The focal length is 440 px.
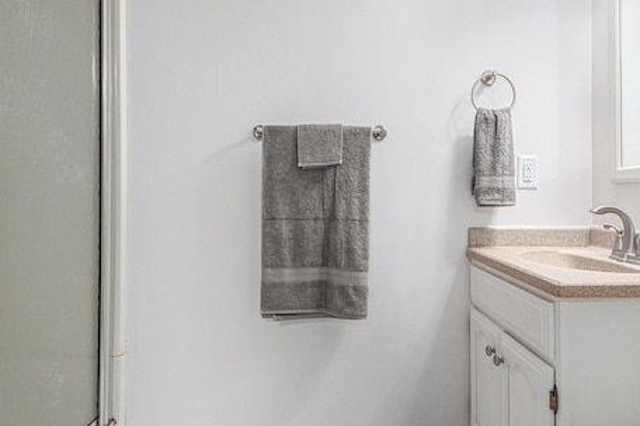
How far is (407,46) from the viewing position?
67.3 inches

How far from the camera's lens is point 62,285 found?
1.47 meters

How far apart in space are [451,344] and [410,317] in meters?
0.19

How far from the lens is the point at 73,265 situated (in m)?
1.53

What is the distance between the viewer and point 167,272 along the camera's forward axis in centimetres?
178

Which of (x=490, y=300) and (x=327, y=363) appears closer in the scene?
(x=490, y=300)

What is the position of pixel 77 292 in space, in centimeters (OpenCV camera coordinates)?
(-82, 27, 156)

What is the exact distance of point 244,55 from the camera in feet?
5.66

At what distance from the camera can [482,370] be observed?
1599 mm

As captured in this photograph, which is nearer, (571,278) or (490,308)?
(571,278)

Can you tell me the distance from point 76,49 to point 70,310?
87cm

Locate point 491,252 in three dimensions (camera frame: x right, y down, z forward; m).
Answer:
(0.62, 0.14, 1.58)

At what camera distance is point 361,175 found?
167 centimetres

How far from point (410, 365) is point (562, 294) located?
0.87 metres

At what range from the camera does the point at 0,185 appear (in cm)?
117

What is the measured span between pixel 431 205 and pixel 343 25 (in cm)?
79

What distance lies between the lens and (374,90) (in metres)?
1.72

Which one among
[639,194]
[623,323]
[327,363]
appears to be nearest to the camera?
[623,323]

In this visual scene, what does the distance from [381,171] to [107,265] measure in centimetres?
109

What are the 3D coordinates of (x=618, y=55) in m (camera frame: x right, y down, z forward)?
(1.08, -0.57, 1.54)

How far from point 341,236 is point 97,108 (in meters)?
1.02

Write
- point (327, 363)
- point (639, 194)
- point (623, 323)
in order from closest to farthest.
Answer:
point (623, 323)
point (639, 194)
point (327, 363)
